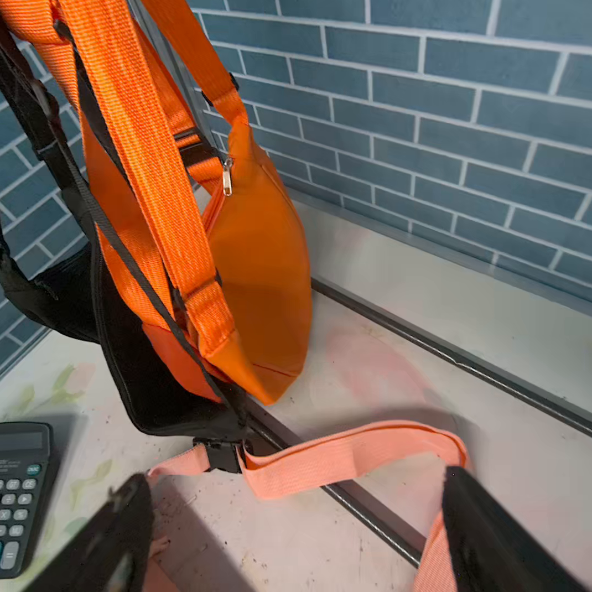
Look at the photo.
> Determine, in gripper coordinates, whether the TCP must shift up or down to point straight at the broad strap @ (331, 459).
down
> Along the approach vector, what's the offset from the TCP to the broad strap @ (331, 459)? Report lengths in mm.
190 mm
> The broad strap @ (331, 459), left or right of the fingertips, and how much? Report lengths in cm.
4.2 cm right
